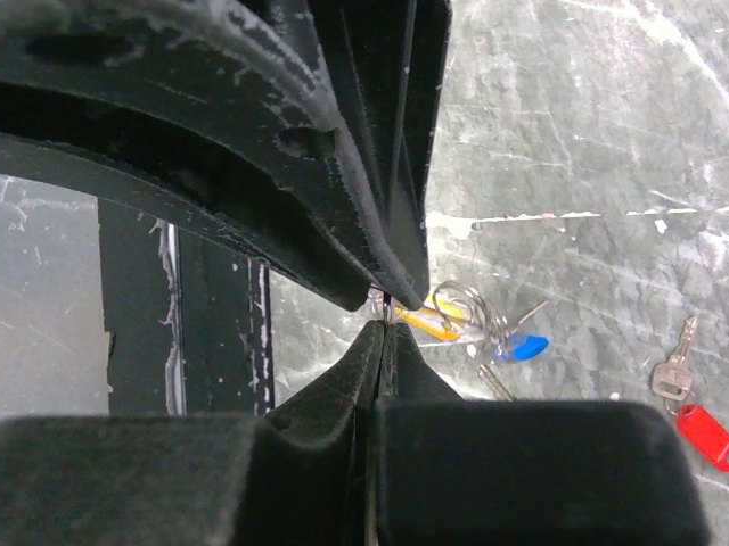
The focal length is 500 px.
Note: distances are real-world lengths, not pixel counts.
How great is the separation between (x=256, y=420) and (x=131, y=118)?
6.6 centimetres

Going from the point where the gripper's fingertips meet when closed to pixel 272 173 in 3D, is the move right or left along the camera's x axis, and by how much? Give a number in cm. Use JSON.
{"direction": "left", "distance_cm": 2.2}

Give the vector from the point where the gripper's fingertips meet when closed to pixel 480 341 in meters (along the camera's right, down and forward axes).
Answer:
(0.068, 0.027, 0.166)

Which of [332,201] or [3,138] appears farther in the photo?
[332,201]

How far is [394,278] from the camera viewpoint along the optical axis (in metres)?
0.118

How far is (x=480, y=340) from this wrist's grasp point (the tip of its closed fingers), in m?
0.181

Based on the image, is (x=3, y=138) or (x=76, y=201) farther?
(x=76, y=201)

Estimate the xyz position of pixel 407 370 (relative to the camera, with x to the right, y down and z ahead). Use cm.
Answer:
(0.9, 2.0, 10.0)

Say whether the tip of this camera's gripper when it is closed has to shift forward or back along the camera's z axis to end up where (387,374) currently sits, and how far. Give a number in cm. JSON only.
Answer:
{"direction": "back", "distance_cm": 5.0}

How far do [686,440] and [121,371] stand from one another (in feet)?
1.236

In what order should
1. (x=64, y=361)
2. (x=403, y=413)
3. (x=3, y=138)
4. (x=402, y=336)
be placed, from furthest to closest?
(x=64, y=361) > (x=402, y=336) > (x=3, y=138) > (x=403, y=413)

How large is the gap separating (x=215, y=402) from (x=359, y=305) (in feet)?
0.780

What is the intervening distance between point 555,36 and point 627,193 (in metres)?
0.110

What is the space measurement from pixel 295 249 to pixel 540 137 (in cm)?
24.0

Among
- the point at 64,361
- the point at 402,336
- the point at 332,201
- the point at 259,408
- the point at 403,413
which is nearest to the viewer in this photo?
the point at 403,413

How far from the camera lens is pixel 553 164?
0.998 feet

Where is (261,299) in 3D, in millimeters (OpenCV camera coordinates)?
(-68, 18, 341)

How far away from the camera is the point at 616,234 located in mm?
298

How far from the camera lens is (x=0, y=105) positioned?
66 millimetres

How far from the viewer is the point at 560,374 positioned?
306mm

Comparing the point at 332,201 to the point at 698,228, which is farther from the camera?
the point at 698,228

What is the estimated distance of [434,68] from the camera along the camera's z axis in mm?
117

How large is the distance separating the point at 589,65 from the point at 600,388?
205mm

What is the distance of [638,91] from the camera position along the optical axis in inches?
11.55

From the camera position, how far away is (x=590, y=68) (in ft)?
0.979

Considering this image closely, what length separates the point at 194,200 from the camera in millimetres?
93

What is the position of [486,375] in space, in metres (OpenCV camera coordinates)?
(0.080, 0.067, 0.314)
